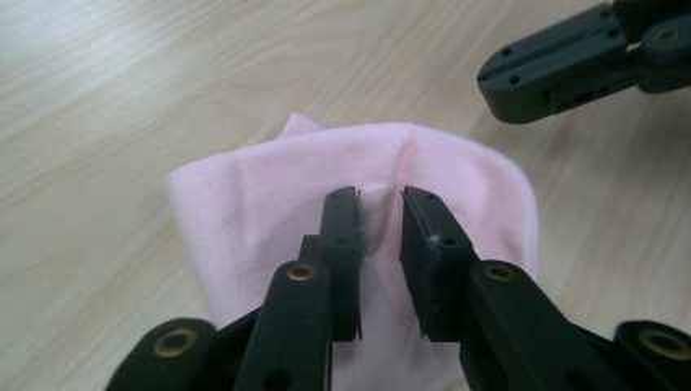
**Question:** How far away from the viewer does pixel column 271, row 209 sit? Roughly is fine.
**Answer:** 9 cm.

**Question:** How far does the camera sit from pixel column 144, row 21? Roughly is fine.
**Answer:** 16 cm.

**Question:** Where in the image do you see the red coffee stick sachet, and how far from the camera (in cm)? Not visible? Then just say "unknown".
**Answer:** unknown

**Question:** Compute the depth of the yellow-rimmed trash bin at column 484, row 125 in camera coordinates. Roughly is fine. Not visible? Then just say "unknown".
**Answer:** unknown

